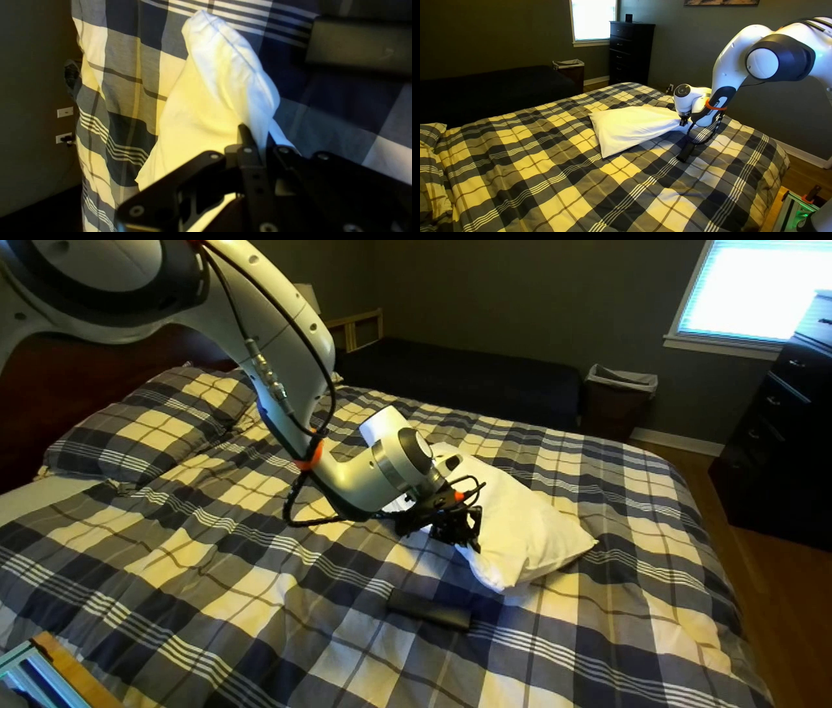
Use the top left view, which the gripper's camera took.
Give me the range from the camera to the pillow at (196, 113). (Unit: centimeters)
Maybe 19.3 centimeters.
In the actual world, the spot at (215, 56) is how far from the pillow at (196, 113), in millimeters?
I get 47 millimeters.
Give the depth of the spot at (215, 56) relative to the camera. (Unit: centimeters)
17.9 centimeters or so.
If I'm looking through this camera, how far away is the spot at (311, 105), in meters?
I'd say 0.271 meters.
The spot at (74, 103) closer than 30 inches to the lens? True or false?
false
